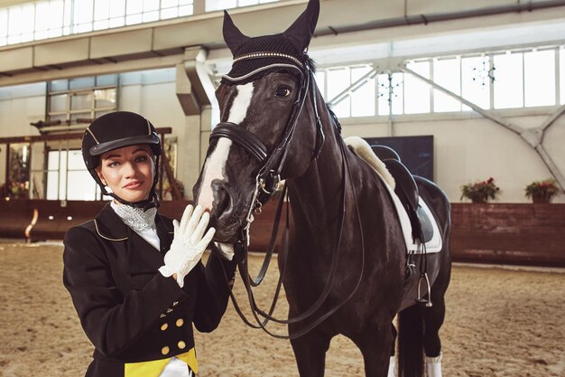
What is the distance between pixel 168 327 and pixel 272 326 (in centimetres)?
312

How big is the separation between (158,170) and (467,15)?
32.8 ft

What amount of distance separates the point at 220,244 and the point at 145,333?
12.0 inches

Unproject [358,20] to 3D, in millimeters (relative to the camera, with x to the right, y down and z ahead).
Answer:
(1719, -3784, 10305)

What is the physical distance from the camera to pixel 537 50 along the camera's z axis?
10.3m

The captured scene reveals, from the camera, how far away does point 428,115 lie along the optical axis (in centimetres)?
1123

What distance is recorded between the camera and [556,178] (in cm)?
988

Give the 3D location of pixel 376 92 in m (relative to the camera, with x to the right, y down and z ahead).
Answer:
(2.41, -2.45, 11.70)

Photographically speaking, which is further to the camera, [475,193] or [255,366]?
[475,193]

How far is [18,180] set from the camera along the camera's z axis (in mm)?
15219

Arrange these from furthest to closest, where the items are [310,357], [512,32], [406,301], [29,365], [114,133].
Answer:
[512,32]
[29,365]
[406,301]
[310,357]
[114,133]

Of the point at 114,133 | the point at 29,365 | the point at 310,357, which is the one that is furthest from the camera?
the point at 29,365

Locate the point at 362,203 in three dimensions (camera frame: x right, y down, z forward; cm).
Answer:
(32, 6, 183)

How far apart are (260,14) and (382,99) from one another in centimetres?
368

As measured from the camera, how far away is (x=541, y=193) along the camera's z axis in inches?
369

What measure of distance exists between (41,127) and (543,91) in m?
15.2

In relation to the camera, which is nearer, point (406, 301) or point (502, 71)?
point (406, 301)

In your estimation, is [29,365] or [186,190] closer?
[29,365]

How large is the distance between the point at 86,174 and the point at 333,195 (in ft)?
46.5

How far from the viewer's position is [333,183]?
5.49 ft

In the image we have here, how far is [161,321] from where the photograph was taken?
47.6 inches

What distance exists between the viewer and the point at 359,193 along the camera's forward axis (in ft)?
6.01

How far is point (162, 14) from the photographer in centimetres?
1316
